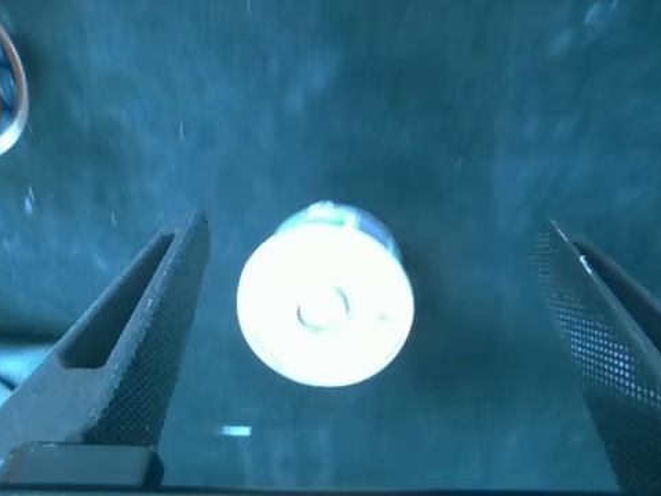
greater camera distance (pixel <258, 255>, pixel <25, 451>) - pixel <258, 255>
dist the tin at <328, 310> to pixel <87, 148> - 12.3 centimetres
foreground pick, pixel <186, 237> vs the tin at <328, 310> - pixel <186, 237>
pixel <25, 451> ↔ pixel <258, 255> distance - 9.8 centimetres
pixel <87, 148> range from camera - 18.9 centimetres
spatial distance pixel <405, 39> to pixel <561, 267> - 10.0 centimetres
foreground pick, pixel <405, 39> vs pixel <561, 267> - pixel <561, 267>
